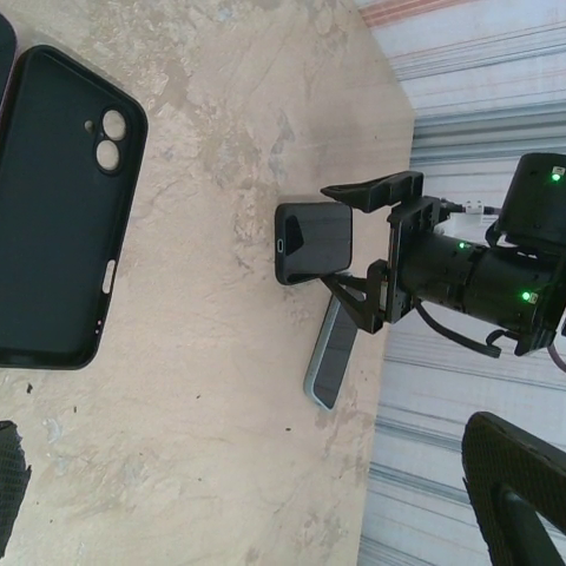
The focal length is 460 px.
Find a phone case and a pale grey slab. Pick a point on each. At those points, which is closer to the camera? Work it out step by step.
Phone case: pixel (39, 212), depth ≈ 21.9 cm
Pale grey slab: pixel (330, 353), depth ≈ 50.1 cm
Comparison: 21.9 < 50.1
Closer: phone case
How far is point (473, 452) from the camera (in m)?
0.088
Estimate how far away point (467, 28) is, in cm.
52.3
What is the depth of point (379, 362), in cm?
66.9
